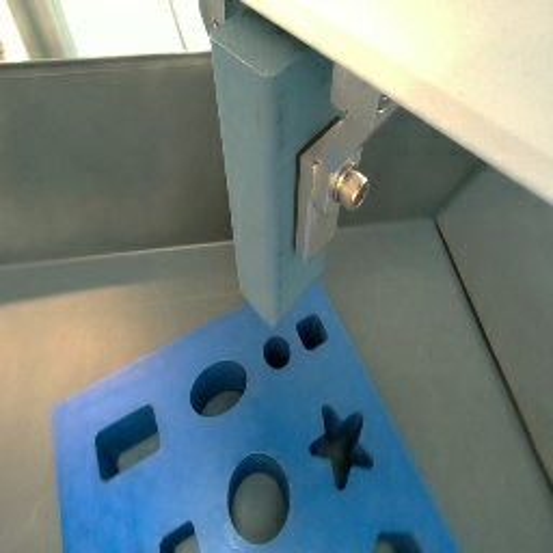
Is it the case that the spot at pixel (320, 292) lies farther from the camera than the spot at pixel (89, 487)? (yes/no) yes
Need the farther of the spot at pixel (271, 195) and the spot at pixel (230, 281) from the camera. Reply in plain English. The spot at pixel (230, 281) is the more distant one.
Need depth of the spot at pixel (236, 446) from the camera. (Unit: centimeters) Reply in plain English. I'd say 24.3 centimetres.
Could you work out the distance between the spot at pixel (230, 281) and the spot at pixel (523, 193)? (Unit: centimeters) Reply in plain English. The distance is about 30.9 centimetres.
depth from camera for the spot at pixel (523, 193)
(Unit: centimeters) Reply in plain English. 33.9 centimetres or so.
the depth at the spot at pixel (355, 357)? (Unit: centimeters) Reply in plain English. The camera is 27.6 centimetres from the spot at pixel (355, 357).
